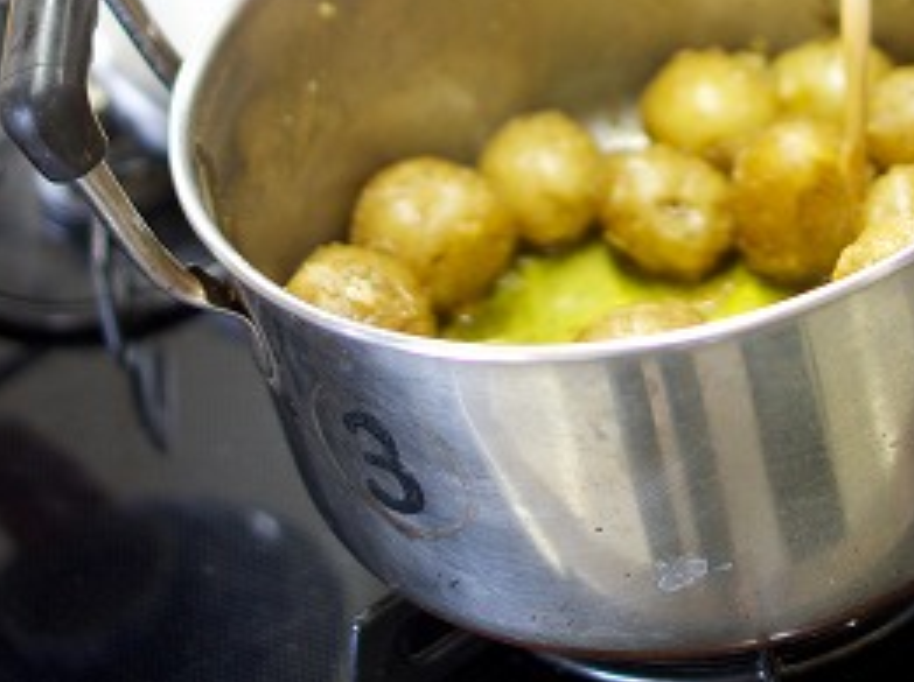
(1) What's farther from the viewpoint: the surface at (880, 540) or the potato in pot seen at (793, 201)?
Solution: potato in pot seen at (793, 201)
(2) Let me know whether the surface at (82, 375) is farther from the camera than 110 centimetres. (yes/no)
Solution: no
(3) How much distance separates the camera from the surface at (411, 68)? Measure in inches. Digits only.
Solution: 33.4
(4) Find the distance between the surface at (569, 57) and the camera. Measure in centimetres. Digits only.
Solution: 88.8
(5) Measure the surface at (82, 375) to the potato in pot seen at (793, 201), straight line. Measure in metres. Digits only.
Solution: 0.205
